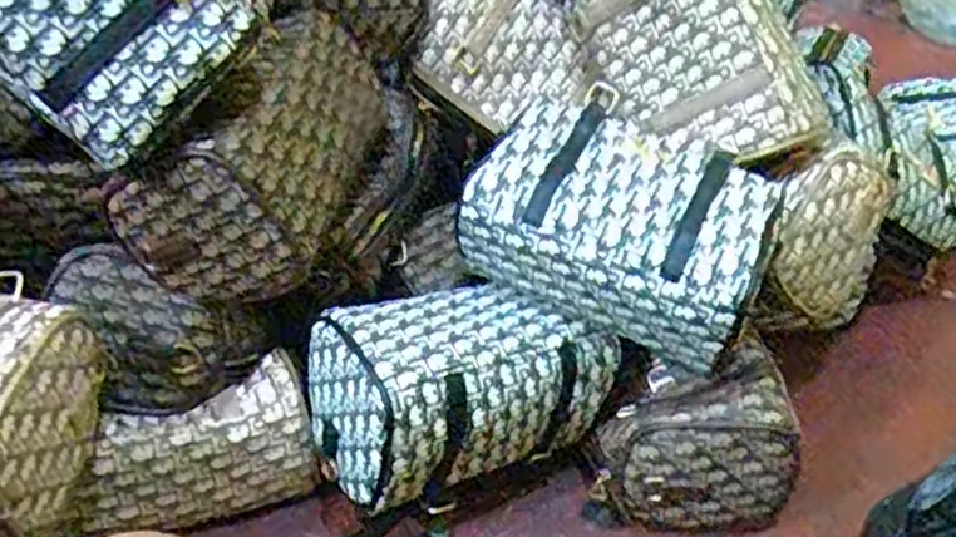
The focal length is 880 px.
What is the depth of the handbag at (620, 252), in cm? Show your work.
Edges: (480, 161), (759, 287)
Actual span: about 23.5 cm
Apparent span = sqrt((759 - 480)^2 + (287 - 161)^2) = 306 px
Depth = focal length * actual span / apparent span = 880 * 23.5 / 306 = 67.6 cm
